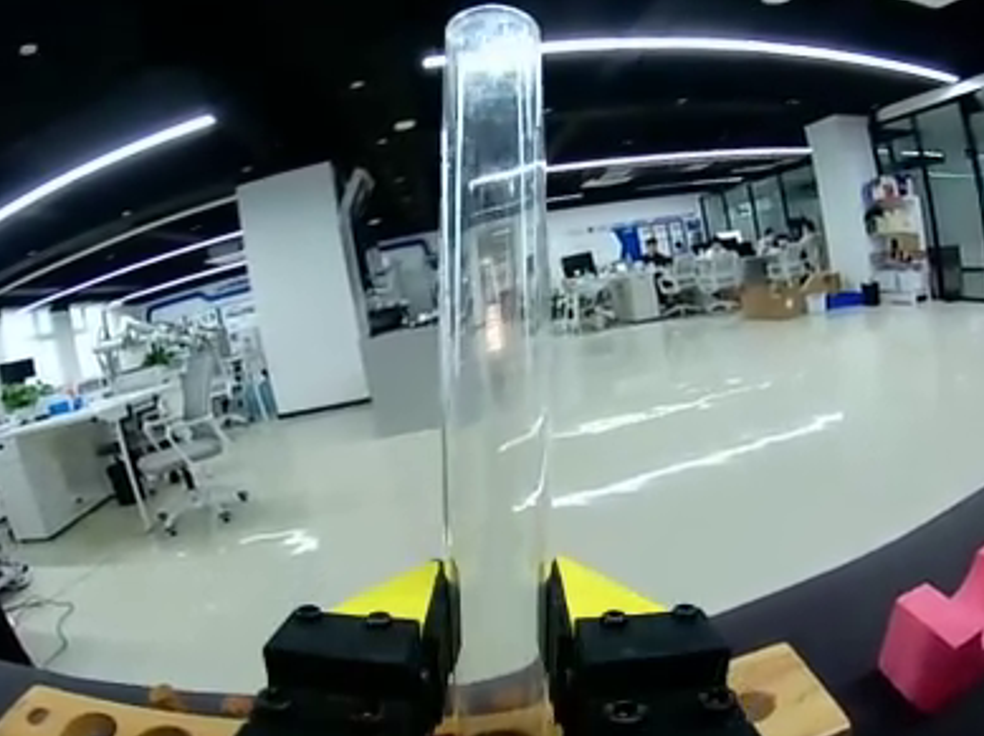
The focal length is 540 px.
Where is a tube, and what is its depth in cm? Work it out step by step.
Pixel: (492, 168)
Edges: (443, 402), (547, 402)
Size in pixels = 547 − 443 = 104 px
Real size ≈ 1.9 cm
Depth = focal length × real size ÷ size in pixels = 540 × 1.9 ÷ 104 = 9.9 cm
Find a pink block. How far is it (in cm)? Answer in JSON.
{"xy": [914, 653], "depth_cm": 14.1}
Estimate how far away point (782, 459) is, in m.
2.246
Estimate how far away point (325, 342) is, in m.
4.695
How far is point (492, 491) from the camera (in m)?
0.095
